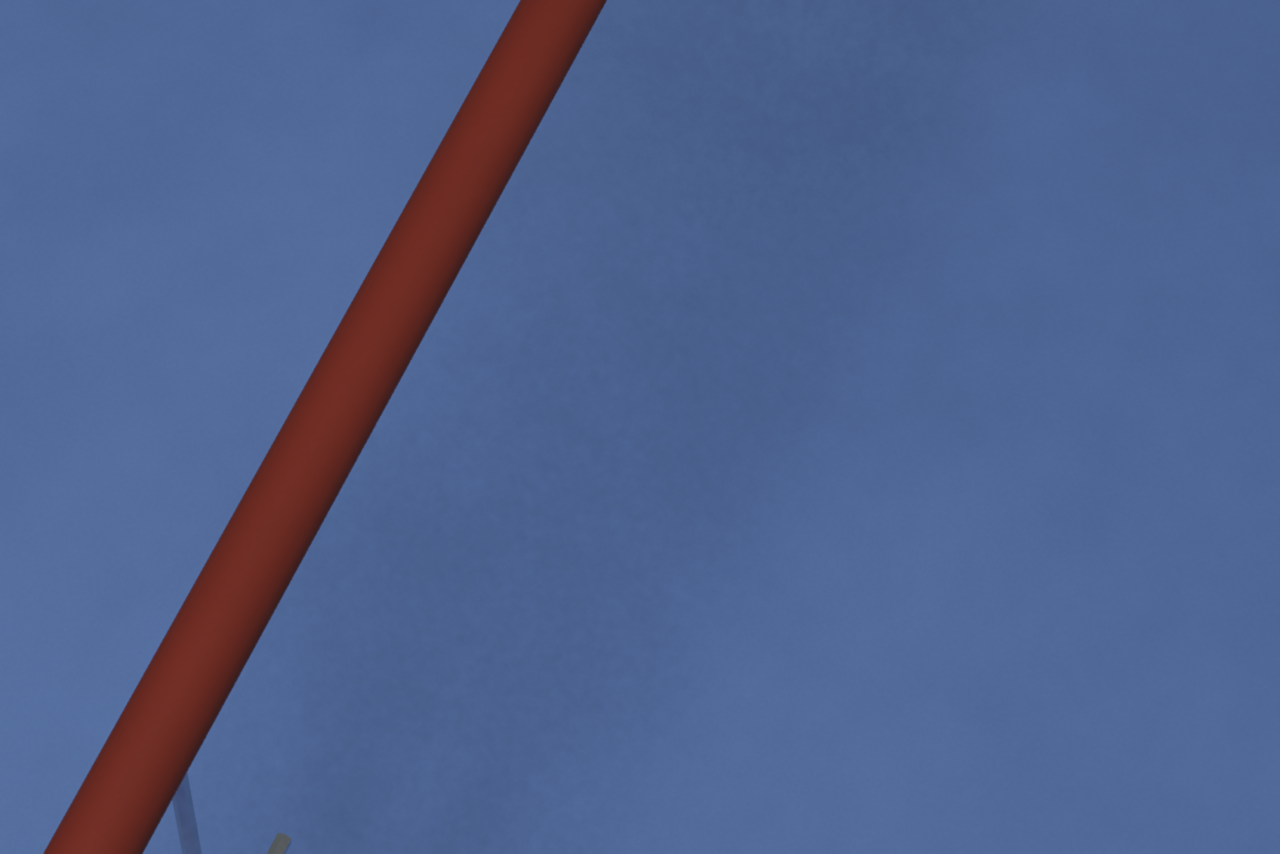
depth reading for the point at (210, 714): 54.0 centimetres.
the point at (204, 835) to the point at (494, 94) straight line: 20.7 centimetres.
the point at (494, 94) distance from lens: 59.1 centimetres.
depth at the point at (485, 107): 59.0 centimetres.
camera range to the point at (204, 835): 72.3 centimetres.
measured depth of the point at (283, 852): 63.5 centimetres.
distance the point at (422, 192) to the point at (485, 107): 2.0 centimetres.
